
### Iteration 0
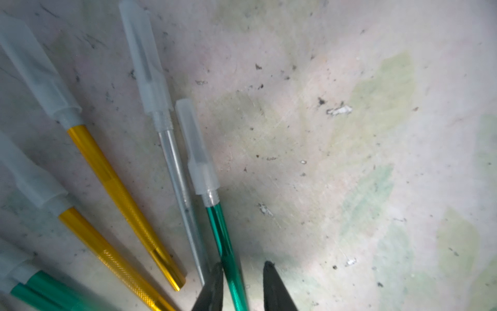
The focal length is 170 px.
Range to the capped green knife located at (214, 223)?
3.5 inches


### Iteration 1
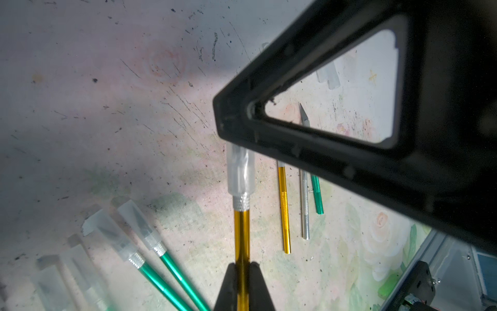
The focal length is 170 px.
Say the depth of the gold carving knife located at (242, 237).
3.4 inches

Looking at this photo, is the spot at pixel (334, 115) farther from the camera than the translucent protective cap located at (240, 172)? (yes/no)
yes

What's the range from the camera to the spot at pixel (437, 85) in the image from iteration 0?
3.1 inches

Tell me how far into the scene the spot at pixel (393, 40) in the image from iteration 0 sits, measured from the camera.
3.0 inches

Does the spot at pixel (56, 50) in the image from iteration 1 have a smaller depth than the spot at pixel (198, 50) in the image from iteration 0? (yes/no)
no

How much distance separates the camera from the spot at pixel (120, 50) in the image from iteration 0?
3.1 inches

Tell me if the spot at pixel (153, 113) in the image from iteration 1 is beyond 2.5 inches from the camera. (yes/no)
yes

